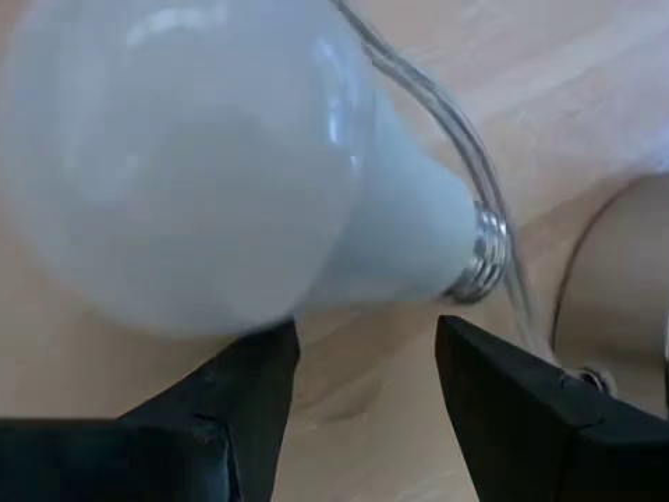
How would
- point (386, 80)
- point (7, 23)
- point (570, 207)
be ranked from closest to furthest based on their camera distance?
point (7, 23) < point (386, 80) < point (570, 207)

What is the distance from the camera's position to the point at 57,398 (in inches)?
3.64

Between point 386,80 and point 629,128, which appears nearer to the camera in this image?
point 386,80

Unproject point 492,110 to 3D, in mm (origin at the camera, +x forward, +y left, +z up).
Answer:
(140, -48, 42)

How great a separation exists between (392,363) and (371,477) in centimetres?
3.0

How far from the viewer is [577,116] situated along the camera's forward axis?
15.3 cm

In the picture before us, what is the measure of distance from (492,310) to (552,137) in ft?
0.19

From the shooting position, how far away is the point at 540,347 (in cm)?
14.7

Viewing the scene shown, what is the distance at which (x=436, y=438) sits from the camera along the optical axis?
0.13 metres

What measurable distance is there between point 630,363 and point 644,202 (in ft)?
0.17

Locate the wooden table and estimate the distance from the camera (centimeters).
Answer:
[640,84], 16.6 centimeters

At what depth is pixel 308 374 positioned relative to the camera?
0.377 feet

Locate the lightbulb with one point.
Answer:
(208, 166)

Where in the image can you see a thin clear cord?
[445, 126]

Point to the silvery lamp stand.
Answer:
[661, 328]

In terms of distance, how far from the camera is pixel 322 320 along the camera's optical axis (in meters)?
0.12

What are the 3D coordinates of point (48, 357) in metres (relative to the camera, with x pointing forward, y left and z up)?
(0.092, 0.061, -0.023)

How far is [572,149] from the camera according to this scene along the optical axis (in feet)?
0.50

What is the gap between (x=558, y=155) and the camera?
14.9 cm

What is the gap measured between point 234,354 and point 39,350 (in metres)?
0.05

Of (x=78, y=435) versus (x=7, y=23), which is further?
(x=7, y=23)
